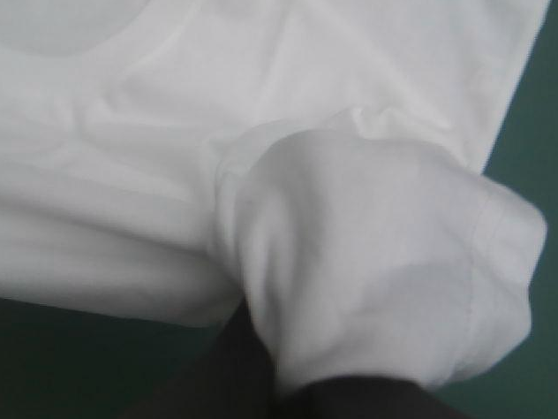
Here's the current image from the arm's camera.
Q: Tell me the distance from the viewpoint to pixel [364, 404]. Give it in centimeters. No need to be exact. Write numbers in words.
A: Six centimetres.
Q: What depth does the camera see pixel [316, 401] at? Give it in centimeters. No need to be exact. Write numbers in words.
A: Seven centimetres.
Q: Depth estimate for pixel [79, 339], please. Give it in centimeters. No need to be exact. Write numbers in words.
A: Twenty-four centimetres.
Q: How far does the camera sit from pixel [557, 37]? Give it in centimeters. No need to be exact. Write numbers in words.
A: Twenty-four centimetres.
